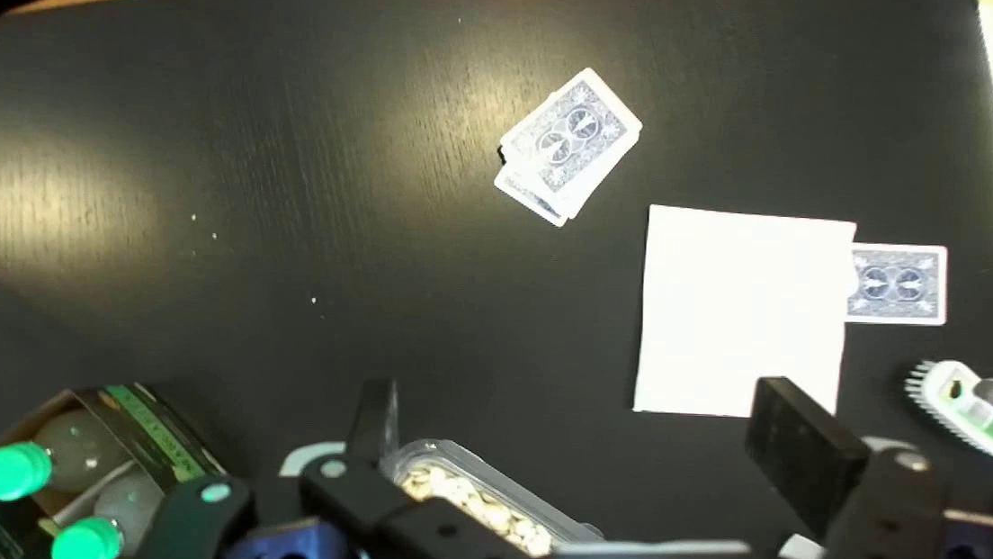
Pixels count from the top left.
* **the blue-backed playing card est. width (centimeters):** 7.7
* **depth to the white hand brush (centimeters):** 50.1
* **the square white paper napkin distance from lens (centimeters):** 51.7
